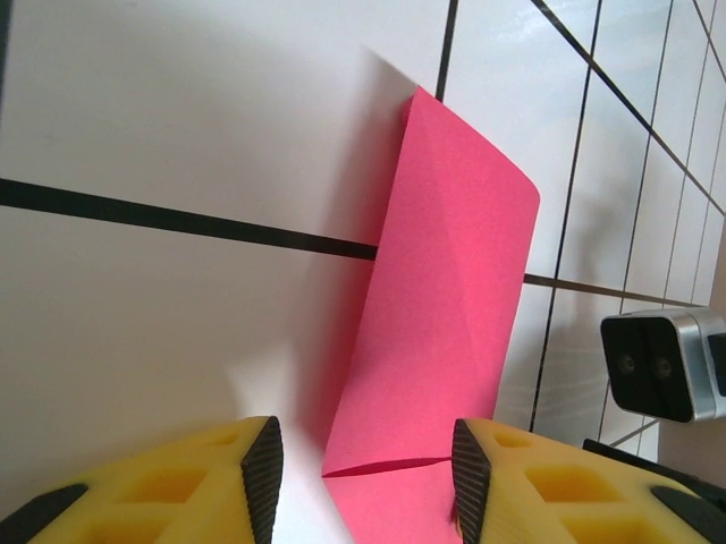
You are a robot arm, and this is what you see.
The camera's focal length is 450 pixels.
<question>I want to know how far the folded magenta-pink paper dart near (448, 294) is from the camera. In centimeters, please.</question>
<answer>It's about 14.0 centimeters away.</answer>
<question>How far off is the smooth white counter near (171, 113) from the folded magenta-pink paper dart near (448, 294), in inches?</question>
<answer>3.6 inches</answer>
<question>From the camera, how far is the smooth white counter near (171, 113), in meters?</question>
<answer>I'd say 0.081 meters.</answer>
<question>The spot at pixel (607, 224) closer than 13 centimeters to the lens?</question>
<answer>no</answer>
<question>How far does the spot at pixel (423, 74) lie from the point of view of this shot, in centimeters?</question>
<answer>12.5 centimeters or so.</answer>
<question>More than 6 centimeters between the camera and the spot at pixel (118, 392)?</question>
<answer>yes</answer>
